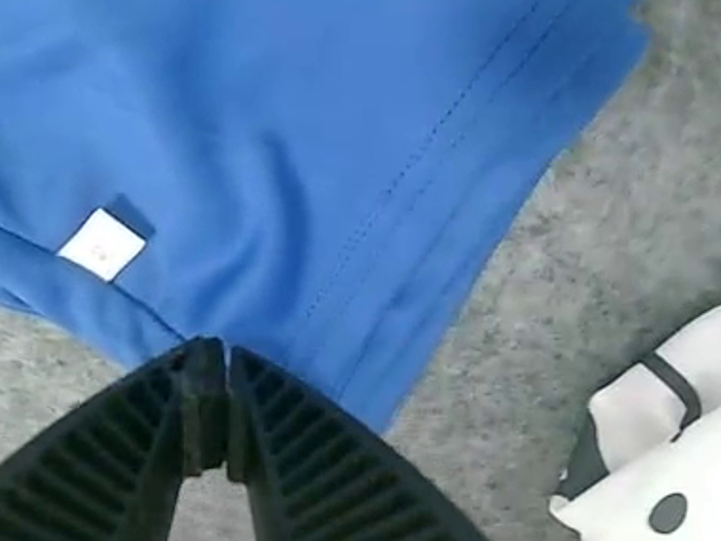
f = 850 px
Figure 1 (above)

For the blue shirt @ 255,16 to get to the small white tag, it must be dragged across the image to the left.
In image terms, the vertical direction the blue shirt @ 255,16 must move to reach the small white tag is down.
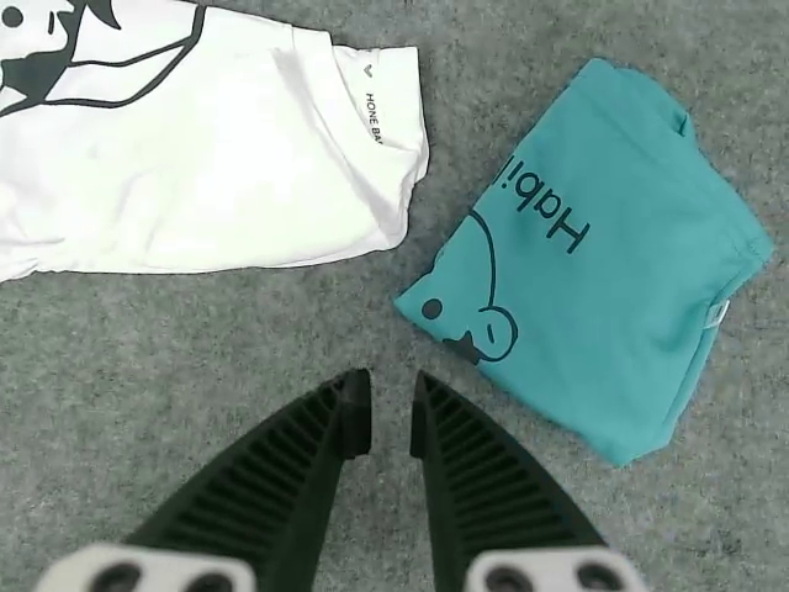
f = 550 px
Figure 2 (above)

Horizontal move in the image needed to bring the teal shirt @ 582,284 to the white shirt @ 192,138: left.
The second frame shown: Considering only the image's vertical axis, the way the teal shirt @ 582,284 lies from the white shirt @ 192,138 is down.
